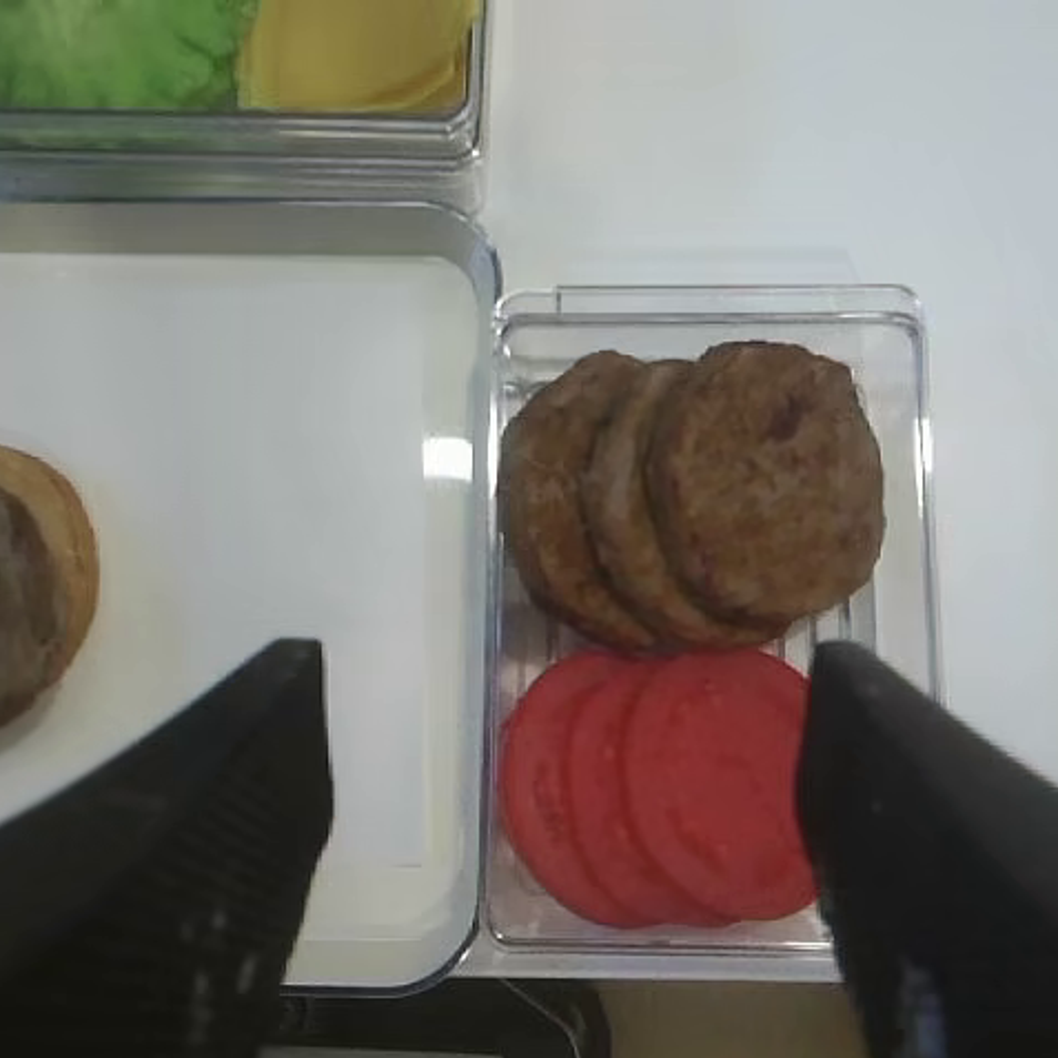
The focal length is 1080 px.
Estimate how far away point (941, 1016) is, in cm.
8.3
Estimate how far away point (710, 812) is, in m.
0.322
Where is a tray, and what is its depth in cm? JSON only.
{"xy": [249, 378], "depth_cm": 38.6}
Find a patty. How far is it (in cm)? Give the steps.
Position in the image: (764, 460)
Endpoints: (758, 341), (770, 618)
Size in the image = √((770 - 758)² + (618 - 341)²) = 277 px
True size ≈ 8.4 cm
Depth = focal length · true size / size in the image = 1080 · 8.4 / 277 = 32.8 cm
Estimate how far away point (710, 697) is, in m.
0.336
